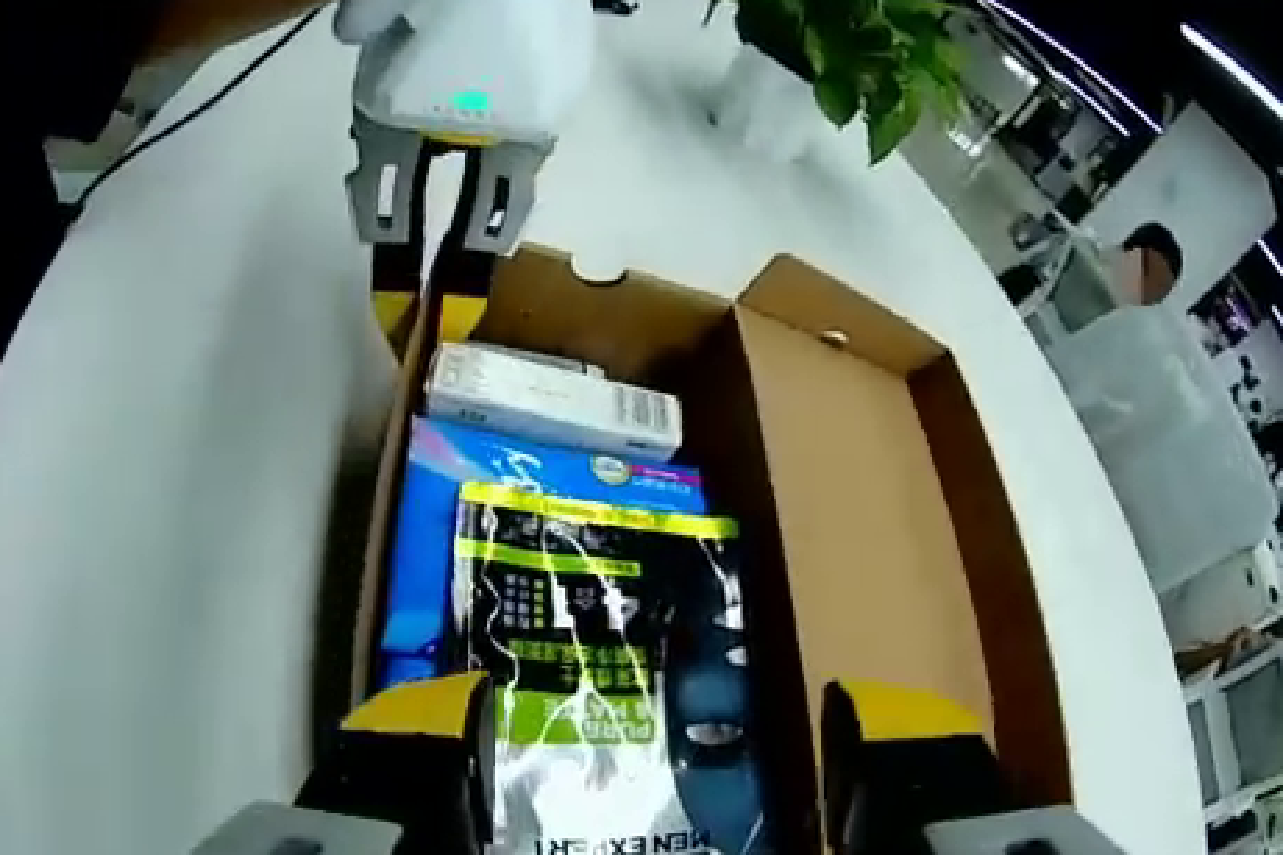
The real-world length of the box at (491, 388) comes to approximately 117 mm.
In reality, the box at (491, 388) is 35 mm wide.
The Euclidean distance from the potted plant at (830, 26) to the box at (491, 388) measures 572 mm.
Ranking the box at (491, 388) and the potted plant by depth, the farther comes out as the potted plant.
